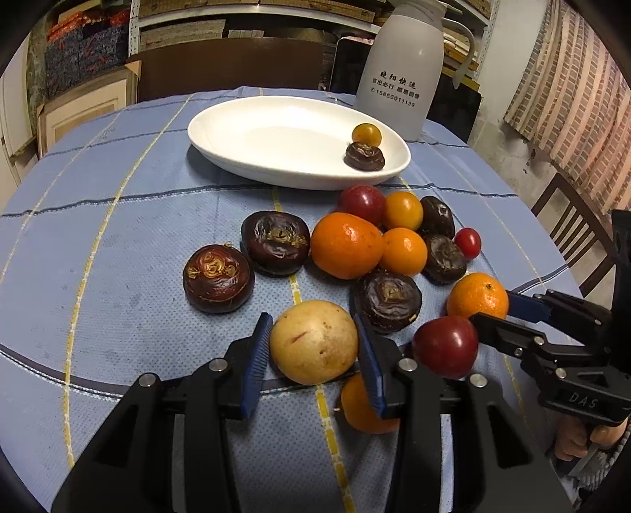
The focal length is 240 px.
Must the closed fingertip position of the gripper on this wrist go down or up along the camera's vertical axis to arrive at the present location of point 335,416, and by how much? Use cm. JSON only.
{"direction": "down", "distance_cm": 4.5}

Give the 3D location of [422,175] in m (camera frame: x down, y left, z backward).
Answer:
(-0.113, -0.150, -0.289)

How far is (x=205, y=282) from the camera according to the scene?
118mm

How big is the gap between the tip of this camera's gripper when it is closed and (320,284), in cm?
3.1

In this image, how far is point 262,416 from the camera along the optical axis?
0.100m

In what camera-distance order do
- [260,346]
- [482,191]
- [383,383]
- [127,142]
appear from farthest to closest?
1. [482,191]
2. [127,142]
3. [260,346]
4. [383,383]

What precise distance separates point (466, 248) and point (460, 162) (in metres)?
0.294

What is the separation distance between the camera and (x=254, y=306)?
0.450 feet

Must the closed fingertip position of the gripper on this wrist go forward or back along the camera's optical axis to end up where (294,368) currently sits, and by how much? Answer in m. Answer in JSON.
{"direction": "back", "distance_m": 0.031}

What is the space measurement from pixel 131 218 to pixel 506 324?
28.0 centimetres

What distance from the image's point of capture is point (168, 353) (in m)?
0.108

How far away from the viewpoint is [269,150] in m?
0.248

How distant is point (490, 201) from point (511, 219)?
0.153 feet

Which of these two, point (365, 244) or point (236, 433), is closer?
point (236, 433)

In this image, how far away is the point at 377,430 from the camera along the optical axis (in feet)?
0.283

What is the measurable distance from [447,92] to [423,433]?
5.101ft

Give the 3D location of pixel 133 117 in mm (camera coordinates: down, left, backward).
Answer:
(-274, 342, -310)

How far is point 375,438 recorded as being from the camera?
98 millimetres

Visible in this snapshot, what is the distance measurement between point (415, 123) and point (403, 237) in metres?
0.330

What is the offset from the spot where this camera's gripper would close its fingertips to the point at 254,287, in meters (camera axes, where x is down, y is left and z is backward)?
(-0.019, 0.032, -0.004)

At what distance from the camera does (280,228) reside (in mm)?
150

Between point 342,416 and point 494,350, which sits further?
point 494,350

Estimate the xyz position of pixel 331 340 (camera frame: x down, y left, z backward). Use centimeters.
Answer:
(3.4, -0.9, -10.0)

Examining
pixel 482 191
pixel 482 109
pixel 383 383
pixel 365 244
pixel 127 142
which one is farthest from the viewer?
pixel 482 109

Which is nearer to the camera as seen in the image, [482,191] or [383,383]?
[383,383]

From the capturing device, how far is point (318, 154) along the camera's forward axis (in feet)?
0.847
